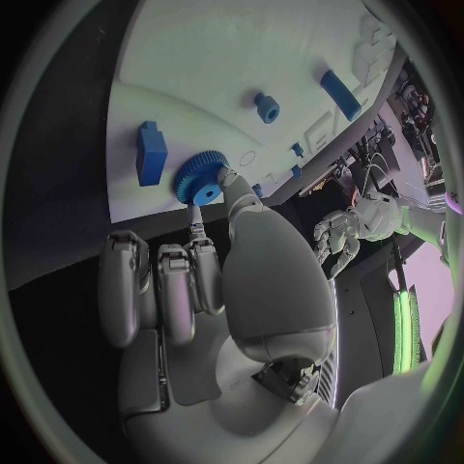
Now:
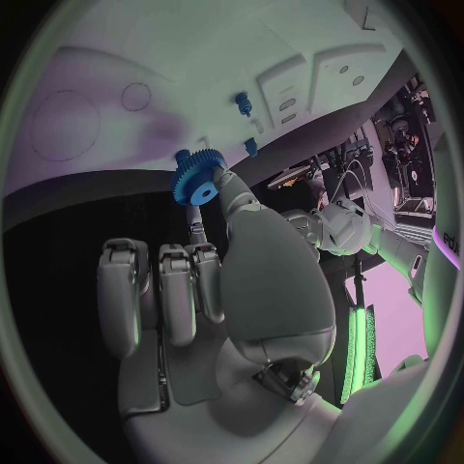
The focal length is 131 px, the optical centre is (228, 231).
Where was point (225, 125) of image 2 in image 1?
[283, 162]
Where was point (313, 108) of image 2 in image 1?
[337, 131]
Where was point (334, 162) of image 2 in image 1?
[359, 156]
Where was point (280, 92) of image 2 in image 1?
[318, 135]
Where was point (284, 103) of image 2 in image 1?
[319, 139]
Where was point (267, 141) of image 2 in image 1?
[306, 162]
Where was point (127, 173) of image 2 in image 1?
[215, 205]
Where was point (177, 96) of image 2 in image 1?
[265, 154]
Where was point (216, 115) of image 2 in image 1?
[280, 158]
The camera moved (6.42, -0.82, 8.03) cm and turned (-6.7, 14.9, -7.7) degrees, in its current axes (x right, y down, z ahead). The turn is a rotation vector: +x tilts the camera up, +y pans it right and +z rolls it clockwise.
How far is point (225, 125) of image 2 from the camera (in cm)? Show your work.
Match in image 1: (283, 162)
Lens distortion: too large to triangulate
Depth by eye ~ 15.2 cm
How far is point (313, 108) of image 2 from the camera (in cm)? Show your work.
Match in image 1: (337, 131)
Lens distortion: too large to triangulate
Depth by eye ~ 14.7 cm
